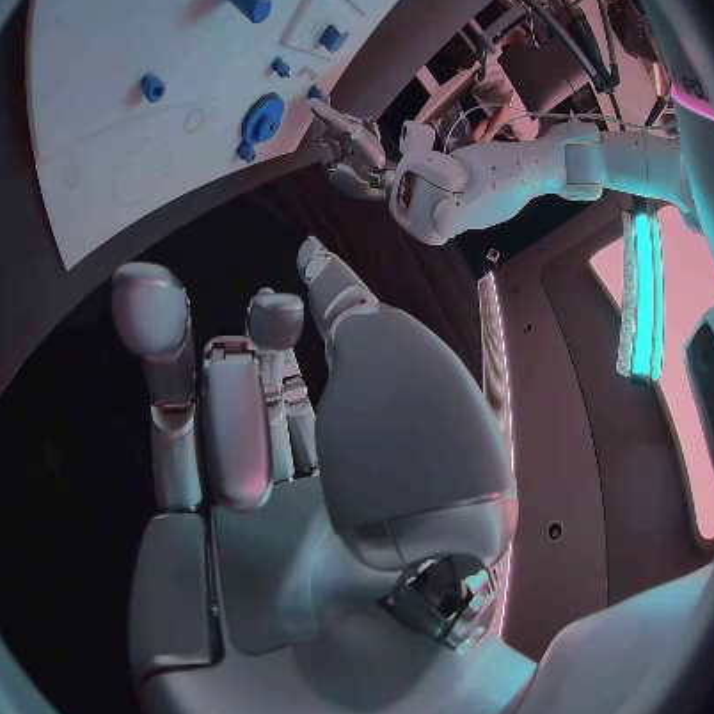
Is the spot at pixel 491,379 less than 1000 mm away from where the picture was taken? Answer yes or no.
No
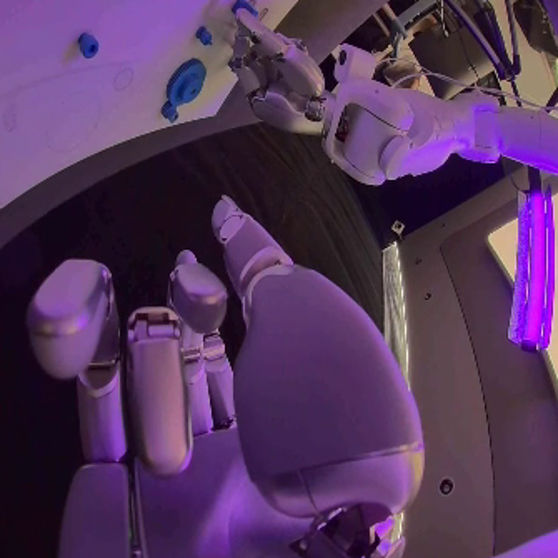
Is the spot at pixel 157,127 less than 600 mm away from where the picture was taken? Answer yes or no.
Yes
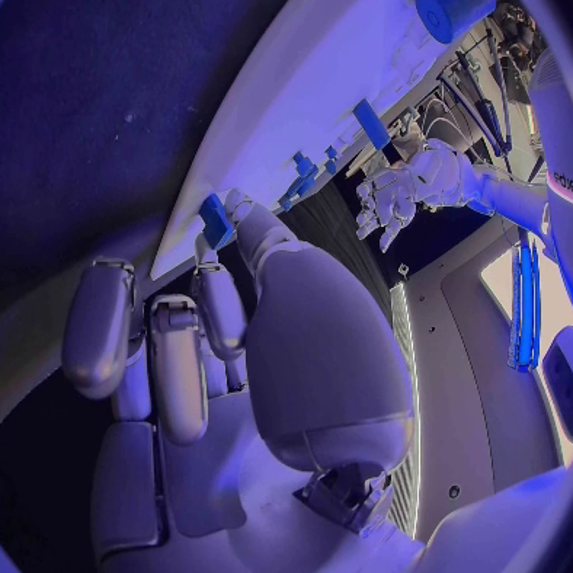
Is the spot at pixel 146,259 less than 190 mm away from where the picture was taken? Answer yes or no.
Yes
